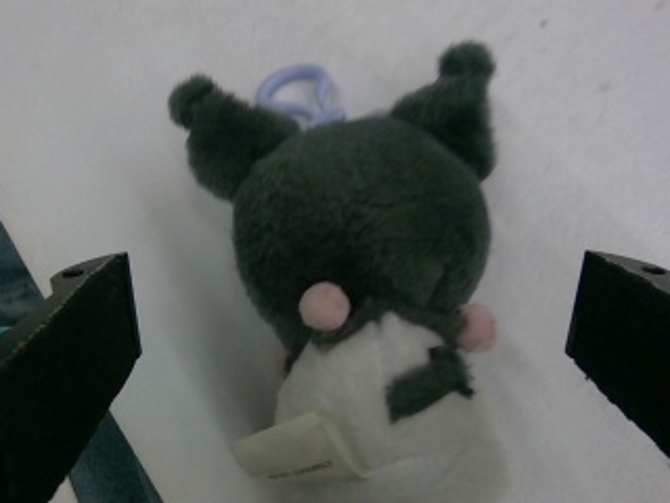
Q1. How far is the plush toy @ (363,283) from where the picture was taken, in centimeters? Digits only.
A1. 9.7

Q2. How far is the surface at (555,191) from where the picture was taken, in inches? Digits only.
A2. 5.8

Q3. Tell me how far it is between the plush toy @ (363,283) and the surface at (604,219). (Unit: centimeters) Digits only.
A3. 9.1

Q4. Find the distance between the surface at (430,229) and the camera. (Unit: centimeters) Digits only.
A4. 9.9

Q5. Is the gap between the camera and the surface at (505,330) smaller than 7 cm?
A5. no

